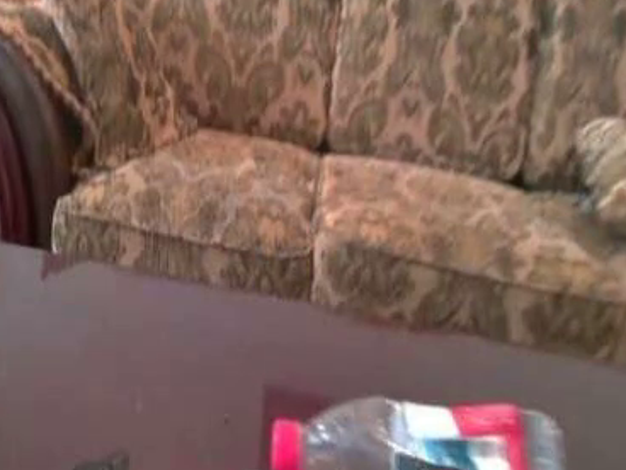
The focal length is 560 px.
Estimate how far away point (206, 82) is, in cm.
163.7
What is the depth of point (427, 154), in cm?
157.8
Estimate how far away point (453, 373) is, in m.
0.636
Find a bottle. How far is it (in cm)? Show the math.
Pixel: (344, 448)
Edges: (271, 447), (561, 455)
Size in the image = sqrt((561 - 271)**2 + (455 - 447)**2) = 290 px
Real size ~ 22.9 cm
Depth = focal length * real size / size in the image = 560 * 22.9 / 290 = 44.2 cm
